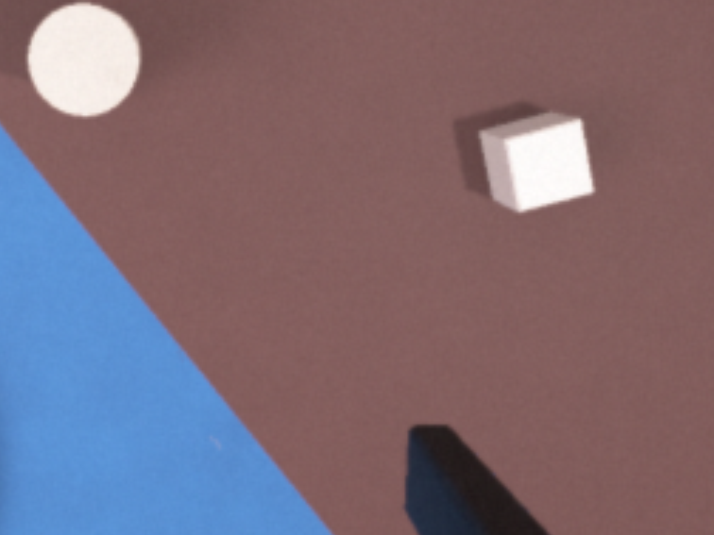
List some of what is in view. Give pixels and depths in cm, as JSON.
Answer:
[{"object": "cylinder", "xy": [83, 60], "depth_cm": 22.8}, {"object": "cube", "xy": [536, 159], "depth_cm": 28.9}]

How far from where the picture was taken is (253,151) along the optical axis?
0.292 metres

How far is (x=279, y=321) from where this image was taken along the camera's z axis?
0.309 metres

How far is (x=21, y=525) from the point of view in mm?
308

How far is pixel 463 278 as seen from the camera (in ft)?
1.044

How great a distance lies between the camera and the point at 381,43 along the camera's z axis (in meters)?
0.292

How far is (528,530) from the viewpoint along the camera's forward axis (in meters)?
0.095

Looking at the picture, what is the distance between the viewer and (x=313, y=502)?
1.076ft

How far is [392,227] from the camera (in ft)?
1.012
